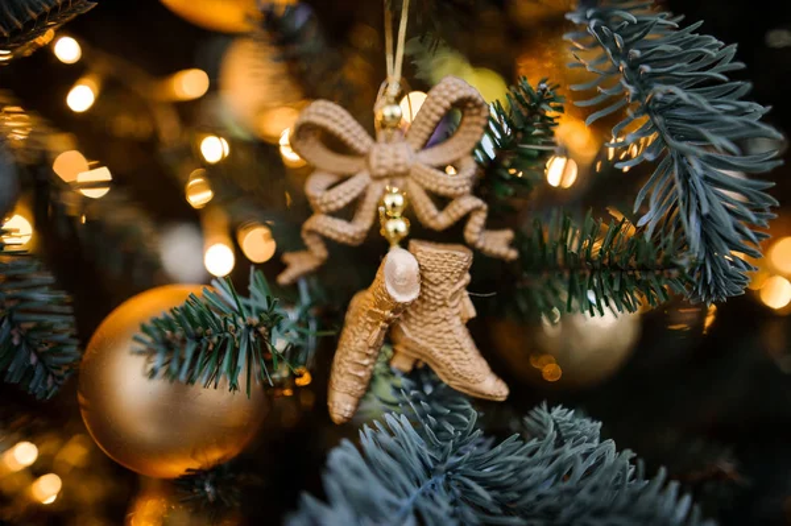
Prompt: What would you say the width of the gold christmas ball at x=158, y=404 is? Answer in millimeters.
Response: 70 millimeters.

